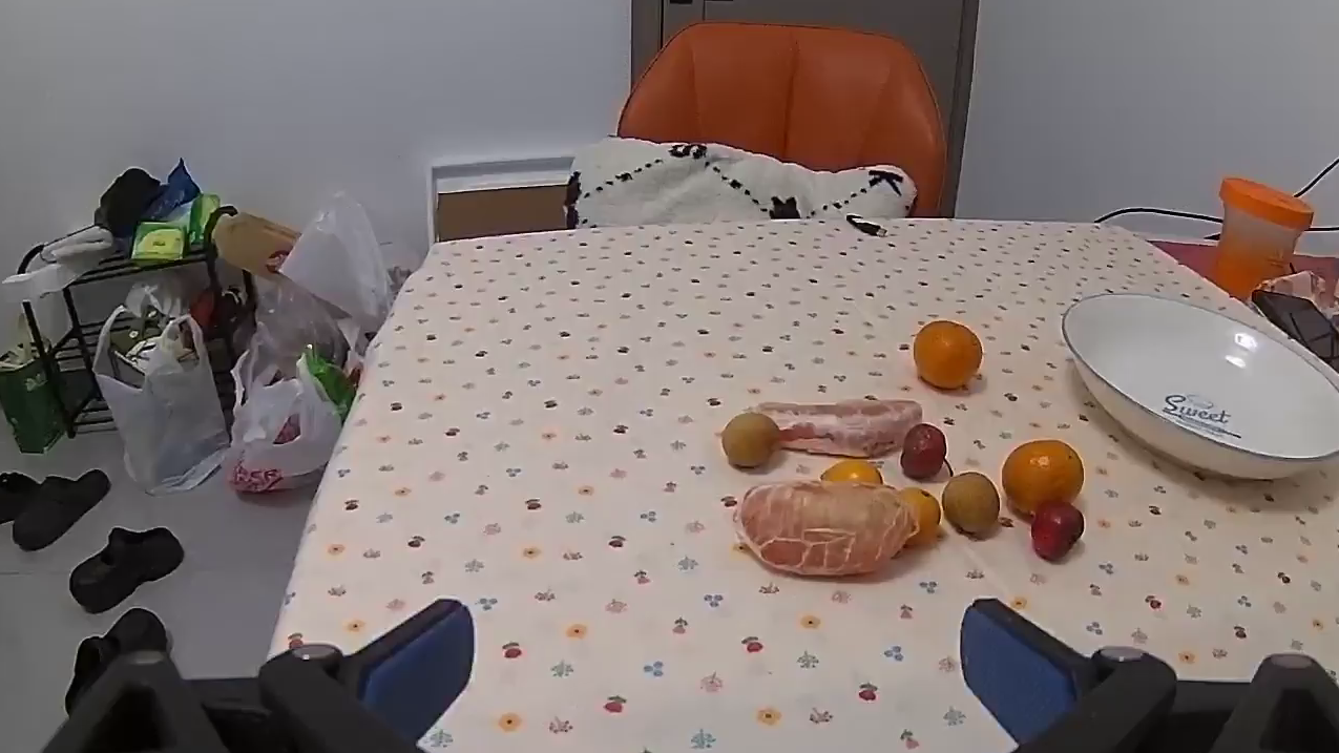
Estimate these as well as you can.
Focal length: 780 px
**Tap the orange-lidded cup on its side farthest from the peeled pink pomelo segment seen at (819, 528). Does it scoot left or right as the camera sees it? Return JSON.**
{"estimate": "left"}

**Suppose someone insists the peeled pink pomelo segment is not farther from the camera than the orange-lidded cup. Are they wrong or right? Return JSON.**
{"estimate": "right"}

**If a reach ended at the orange-lidded cup instead of the peeled pink pomelo segment, which way must the arm go to fix it, right or left? Return JSON.**
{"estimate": "left"}

**Judging sizes from this photo as if everything were the same distance away, would you underestimate or overestimate the size of the orange-lidded cup relative to the peeled pink pomelo segment? Return JSON.**
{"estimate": "underestimate"}

**To slide the orange seen at (947, 353) toward the centre of the photo, which side of it should I push, right or left? Return JSON.**
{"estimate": "right"}

**Tearing strips off a print of this image starting at its bottom, which of the peeled pink pomelo segment or the orange-lidded cup is torn away first? Return JSON.**
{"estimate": "the peeled pink pomelo segment"}

